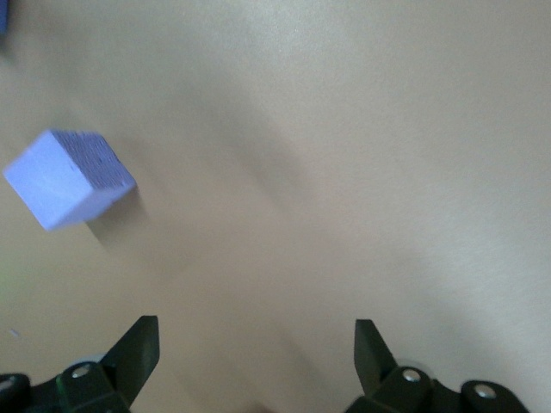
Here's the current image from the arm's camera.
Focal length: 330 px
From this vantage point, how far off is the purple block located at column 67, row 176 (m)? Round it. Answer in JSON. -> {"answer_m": 0.26}
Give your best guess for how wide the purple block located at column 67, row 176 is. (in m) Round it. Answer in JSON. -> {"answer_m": 0.08}
